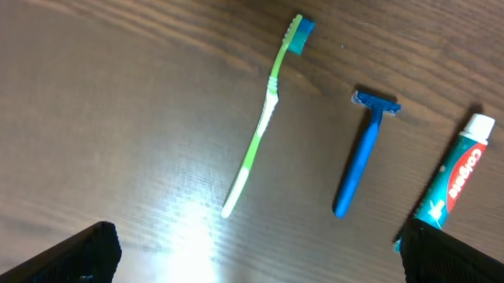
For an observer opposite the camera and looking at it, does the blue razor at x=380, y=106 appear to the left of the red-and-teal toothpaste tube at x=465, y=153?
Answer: no
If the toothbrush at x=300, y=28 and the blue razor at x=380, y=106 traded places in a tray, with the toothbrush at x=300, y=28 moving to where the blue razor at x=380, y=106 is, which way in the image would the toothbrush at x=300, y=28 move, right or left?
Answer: right
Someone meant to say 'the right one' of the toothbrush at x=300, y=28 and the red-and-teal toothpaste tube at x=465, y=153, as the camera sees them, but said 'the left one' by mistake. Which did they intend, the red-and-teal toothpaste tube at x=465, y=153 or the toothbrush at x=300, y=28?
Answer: the red-and-teal toothpaste tube
